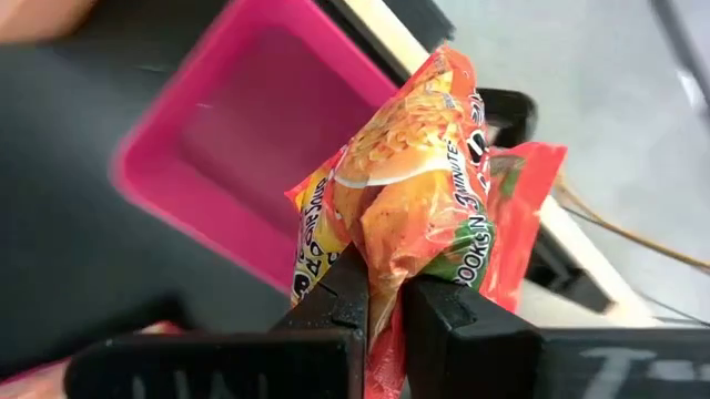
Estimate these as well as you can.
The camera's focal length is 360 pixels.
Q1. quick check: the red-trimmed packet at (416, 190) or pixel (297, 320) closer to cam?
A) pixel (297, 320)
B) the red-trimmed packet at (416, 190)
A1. A

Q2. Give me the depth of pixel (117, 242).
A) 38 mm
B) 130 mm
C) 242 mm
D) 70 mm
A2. C

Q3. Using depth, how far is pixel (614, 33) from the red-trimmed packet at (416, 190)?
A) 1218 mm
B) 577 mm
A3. A

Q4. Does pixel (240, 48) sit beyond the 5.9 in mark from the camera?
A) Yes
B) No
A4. A

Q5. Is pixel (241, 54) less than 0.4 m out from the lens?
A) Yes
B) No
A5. A

